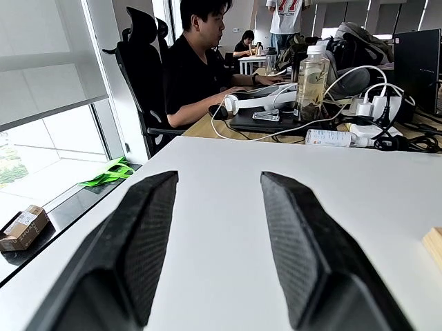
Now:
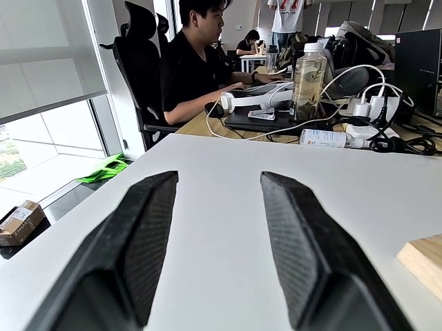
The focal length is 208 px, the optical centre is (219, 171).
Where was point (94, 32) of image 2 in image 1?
[96, 37]
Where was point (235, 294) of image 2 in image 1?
[255, 289]
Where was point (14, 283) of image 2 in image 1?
[36, 285]
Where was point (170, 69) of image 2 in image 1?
[173, 73]
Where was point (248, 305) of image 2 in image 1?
[268, 299]
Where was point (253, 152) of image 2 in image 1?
[259, 153]
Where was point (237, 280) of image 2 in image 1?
[255, 276]
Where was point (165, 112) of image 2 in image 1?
[168, 115]
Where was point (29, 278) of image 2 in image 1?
[51, 280]
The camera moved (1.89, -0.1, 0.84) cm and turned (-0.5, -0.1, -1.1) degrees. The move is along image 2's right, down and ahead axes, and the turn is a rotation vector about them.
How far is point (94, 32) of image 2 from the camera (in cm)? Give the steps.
In image 1: (96, 37)
Lens distortion: small
Corrected for the turn = (96, 37) rotated by (0.5, 0.1, 1.1) degrees = (98, 32)
Shift in x = 98 − 94 = 4 px, too small to triangulate
Depth by eye ≈ 126.1 cm
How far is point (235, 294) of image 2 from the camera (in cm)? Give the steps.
In image 1: (255, 289)
Lens distortion: small
Corrected for the turn = (255, 289) rotated by (0.5, 0.1, 1.1) degrees = (253, 287)
Shift in x = 253 − 235 = 18 px
Pixels from centre = 253 − 219 = 34 px
Depth = (focal length × move right − pixels from centre × move ahead) ÷ shift = (208 × 1.89 − 34 × 0.84) ÷ 18 = (393.12 − 28.56) ÷ 18 = 364.56 ÷ 18 = 20.3 cm
